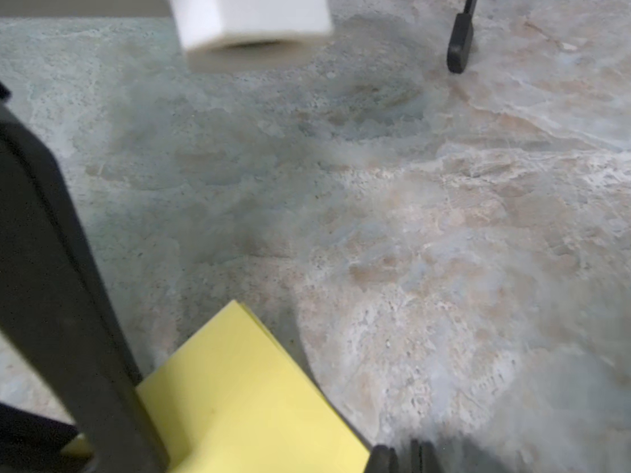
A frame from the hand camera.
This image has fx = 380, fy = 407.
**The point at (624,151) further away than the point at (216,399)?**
yes

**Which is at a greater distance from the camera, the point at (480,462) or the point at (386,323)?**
the point at (386,323)

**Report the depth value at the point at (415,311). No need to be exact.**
12 centimetres

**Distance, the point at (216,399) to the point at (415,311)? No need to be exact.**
6 centimetres

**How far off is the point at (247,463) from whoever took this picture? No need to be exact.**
10 centimetres

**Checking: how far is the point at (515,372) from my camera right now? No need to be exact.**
10 centimetres

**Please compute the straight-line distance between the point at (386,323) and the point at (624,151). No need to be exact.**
12 centimetres

